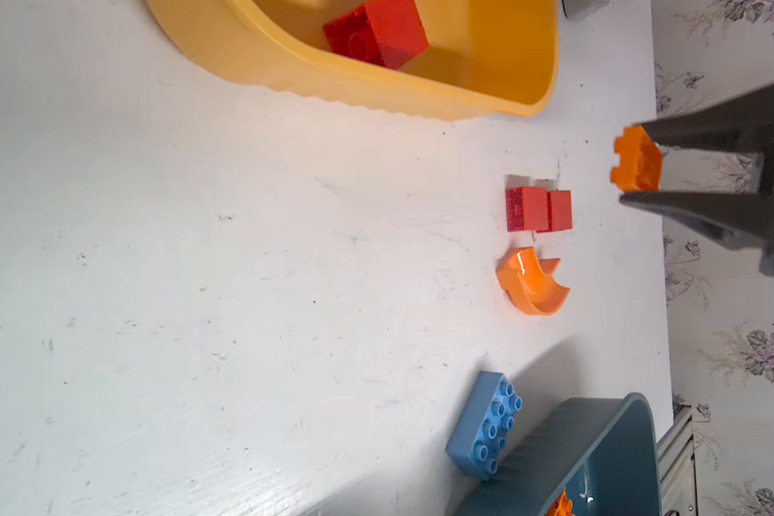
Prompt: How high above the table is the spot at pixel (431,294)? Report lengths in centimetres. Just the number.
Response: 0.0

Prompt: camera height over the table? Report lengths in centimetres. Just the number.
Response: 21.3

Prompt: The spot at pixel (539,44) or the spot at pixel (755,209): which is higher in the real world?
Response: spot at pixel (755,209)

